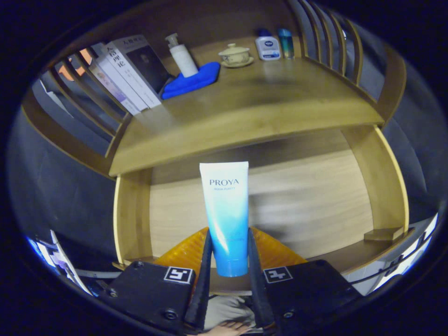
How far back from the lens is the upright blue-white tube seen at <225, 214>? 11.3 cm
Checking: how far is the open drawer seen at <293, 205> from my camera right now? 23.4 cm
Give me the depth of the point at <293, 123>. 17.5 cm
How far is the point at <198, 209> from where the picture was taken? 28.4 cm
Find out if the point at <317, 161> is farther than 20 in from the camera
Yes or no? No
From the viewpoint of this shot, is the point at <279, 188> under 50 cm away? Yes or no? Yes
